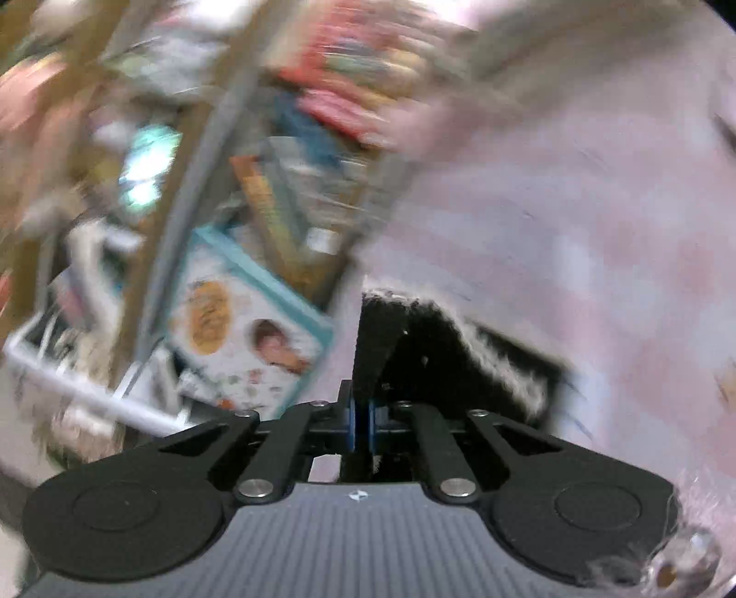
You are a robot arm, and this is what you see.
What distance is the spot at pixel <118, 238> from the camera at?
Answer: 18.7 inches.
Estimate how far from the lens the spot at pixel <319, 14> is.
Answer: 16.2 inches.
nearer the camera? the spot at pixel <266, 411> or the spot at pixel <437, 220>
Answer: The spot at pixel <437, 220>.
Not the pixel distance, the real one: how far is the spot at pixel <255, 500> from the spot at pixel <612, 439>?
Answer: 5.6 inches.
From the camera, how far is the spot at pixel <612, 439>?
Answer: 4.3 inches.
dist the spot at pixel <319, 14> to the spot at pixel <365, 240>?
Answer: 15.8 inches.
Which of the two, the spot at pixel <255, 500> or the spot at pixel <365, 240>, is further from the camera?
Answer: The spot at pixel <365, 240>.
